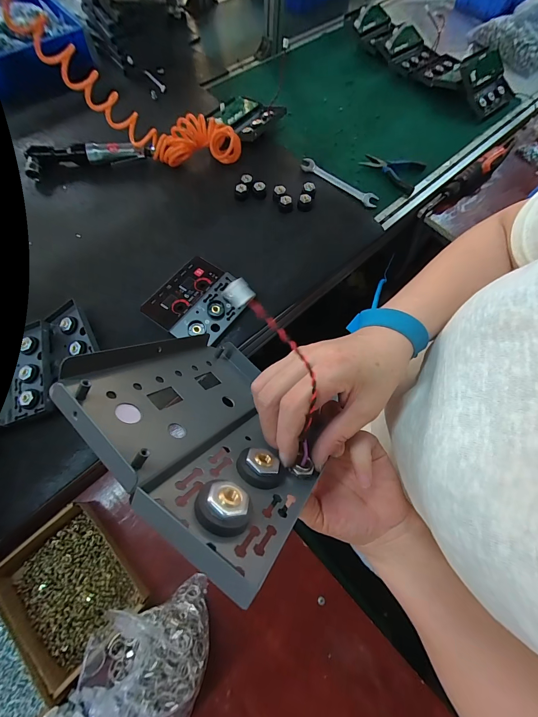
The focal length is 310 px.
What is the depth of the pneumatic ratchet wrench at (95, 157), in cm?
68.4
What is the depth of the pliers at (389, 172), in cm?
74.6
